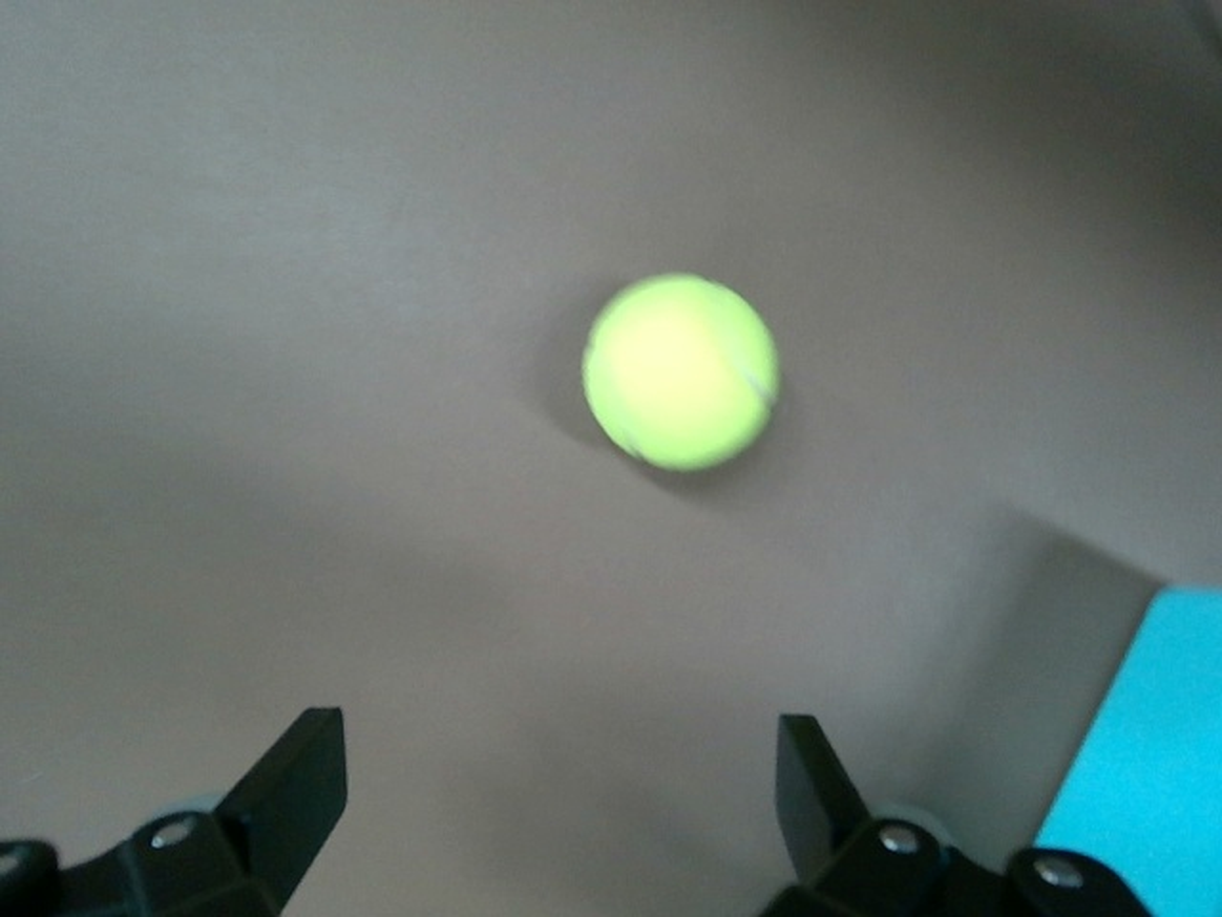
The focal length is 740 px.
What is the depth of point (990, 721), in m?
0.294
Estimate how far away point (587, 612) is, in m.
0.292
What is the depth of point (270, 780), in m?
0.120
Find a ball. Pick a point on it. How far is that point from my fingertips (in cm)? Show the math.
Where the fingertips would meet: at (567, 730), depth ≈ 16.4 cm
Ball: at (682, 373), depth ≈ 25.0 cm
Forward = object depth - fingertip depth = 25.0 - 16.4 = 8.6 cm
Right of the fingertips ≈ 3.3 cm
Down from the fingertips ≈ -8.9 cm
Straight-line distance = √(forward² + right² + down²) = √(8.6² + 3.3² + (-8.9)²) = 12.8 cm
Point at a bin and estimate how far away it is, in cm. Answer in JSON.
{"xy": [1165, 767], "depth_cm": 25.1}
